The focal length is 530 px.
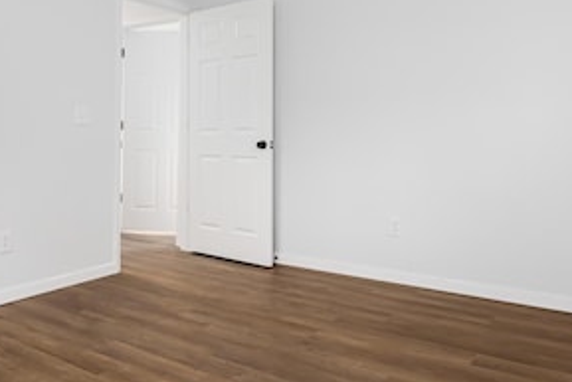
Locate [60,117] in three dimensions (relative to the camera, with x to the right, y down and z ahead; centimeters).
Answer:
(-158, -51, 342)

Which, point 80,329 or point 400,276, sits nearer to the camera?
point 80,329

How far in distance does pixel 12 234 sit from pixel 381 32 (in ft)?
9.64

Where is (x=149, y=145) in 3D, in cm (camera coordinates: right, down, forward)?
(-157, -52, 577)

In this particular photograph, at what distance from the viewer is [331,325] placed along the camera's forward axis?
3119 mm

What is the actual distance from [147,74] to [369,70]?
9.17 feet

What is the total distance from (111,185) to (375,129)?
2.02 m

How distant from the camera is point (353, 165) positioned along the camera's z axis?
13.6ft

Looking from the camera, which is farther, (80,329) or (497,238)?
(497,238)

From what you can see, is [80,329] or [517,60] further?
[517,60]

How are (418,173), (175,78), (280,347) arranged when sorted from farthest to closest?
(175,78), (418,173), (280,347)

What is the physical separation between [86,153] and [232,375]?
204 cm

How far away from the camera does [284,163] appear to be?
4.43m

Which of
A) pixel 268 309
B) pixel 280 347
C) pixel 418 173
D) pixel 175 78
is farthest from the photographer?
pixel 175 78

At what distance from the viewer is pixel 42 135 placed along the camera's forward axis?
3.30 m

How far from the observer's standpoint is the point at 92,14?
11.7 feet

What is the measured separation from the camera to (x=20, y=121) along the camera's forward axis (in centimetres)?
313

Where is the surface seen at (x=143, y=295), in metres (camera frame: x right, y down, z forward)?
(-0.96, 0.68, 3.46)

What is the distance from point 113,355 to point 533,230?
262 cm

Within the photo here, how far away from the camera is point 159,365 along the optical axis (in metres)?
2.45

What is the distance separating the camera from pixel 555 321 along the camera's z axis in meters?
3.41

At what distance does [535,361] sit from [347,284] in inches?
54.3

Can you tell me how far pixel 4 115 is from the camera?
3.03 meters
